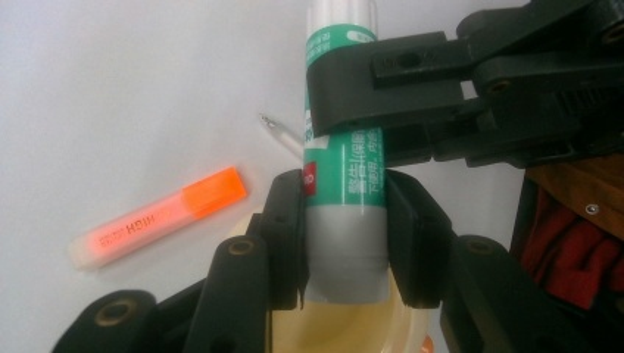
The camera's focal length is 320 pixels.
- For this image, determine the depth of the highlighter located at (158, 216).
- 21.6 cm.
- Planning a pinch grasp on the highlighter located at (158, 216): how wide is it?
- 2.3 cm.
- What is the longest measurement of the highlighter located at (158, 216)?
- 12.2 cm.
